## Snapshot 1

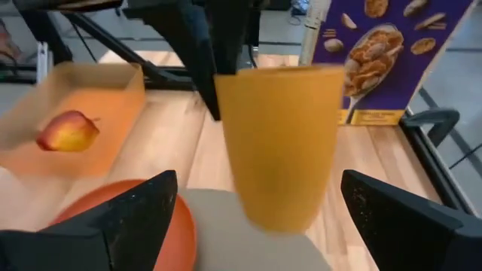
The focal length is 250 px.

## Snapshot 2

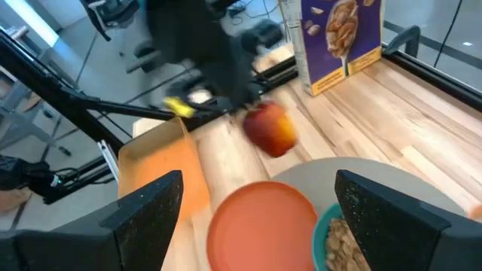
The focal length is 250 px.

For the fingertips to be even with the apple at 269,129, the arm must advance nine inches.
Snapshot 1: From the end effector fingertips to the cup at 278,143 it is one inch.
